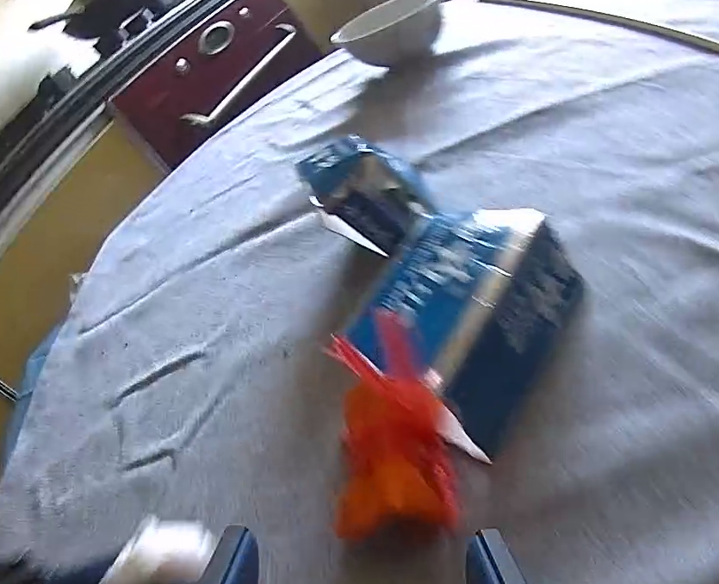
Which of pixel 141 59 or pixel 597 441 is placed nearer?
pixel 597 441

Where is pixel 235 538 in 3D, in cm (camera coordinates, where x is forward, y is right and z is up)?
(10.1, -2.7, -5.2)

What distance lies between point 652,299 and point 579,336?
0.035m

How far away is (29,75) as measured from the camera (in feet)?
3.650

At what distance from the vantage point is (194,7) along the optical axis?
2.846 feet

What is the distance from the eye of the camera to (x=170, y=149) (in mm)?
808

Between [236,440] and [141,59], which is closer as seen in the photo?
[236,440]

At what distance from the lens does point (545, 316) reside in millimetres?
196

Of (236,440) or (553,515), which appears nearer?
(553,515)

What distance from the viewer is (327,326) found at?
0.280m

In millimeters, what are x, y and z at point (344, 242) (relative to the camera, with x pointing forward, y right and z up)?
(326, -9, 31)

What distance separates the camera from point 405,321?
19.4 centimetres

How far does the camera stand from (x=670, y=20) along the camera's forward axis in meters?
0.347

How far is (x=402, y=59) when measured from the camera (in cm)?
48.3

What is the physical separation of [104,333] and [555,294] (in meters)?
0.391

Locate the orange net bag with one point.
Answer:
[392,472]

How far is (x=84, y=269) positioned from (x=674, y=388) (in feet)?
2.294

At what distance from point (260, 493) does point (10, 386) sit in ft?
1.652
